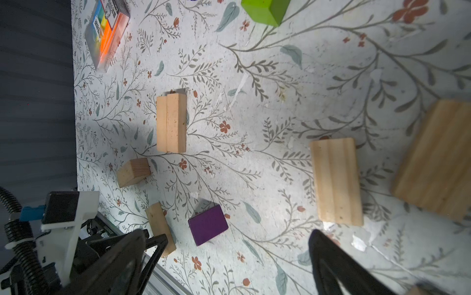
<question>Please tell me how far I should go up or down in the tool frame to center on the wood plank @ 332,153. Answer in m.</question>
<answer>up 0.026 m</answer>
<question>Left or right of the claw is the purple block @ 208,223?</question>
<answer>left</answer>
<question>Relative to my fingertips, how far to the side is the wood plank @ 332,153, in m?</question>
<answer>right 0.081 m</answer>
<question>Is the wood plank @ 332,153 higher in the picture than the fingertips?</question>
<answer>yep</answer>
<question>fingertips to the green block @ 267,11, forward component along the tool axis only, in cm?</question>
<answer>around 10.5 cm</answer>
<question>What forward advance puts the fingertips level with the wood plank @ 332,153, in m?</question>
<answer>around 0.046 m</answer>
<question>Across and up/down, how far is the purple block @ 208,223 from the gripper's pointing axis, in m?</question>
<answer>left 0.020 m, then down 0.081 m</answer>
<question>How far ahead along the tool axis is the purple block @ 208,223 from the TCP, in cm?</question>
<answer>around 7.5 cm</answer>
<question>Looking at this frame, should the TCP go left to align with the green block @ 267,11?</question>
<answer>nope</answer>
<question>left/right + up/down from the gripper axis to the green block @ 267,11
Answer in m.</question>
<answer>right 0.035 m, then up 0.117 m</answer>
